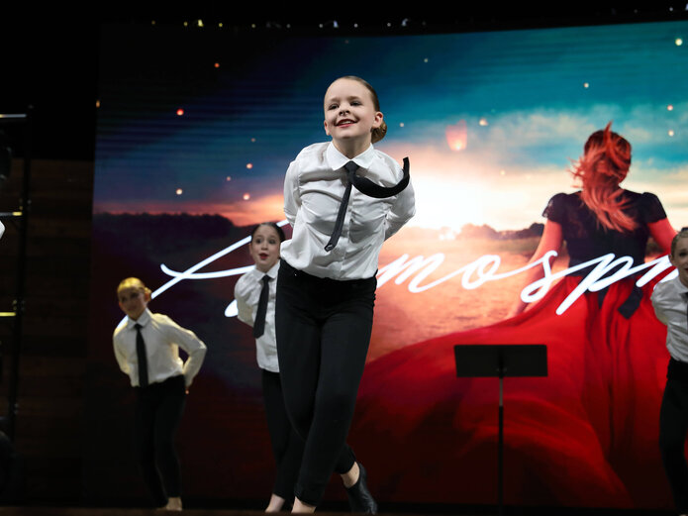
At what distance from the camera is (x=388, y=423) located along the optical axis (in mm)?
5774

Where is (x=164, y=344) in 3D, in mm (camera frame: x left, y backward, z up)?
(1147, -5013, -551)

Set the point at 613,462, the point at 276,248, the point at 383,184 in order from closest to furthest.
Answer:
the point at 383,184
the point at 276,248
the point at 613,462

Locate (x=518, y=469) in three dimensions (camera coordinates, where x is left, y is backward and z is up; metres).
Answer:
(-1.24, -5.65, -1.51)

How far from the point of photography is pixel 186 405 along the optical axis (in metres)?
5.88

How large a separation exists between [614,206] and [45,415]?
474 centimetres

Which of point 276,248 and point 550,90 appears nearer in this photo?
point 276,248

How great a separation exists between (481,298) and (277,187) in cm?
174

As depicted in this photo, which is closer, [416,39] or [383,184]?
[383,184]

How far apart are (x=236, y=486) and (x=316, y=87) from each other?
307 centimetres

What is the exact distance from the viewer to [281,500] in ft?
13.0

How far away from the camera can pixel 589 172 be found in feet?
19.1

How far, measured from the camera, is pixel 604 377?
561 cm

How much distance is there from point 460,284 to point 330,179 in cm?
350

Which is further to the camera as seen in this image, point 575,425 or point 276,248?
point 575,425

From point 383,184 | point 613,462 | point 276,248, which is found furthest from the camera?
point 613,462

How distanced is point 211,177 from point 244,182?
0.85 feet

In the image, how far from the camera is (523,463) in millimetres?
5649

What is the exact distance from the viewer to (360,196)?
2424 millimetres

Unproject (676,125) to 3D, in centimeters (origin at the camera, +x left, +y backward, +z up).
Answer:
(-240, -574, 96)

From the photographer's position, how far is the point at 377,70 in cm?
603

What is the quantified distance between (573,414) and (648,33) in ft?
9.26

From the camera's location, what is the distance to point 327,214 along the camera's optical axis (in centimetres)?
241
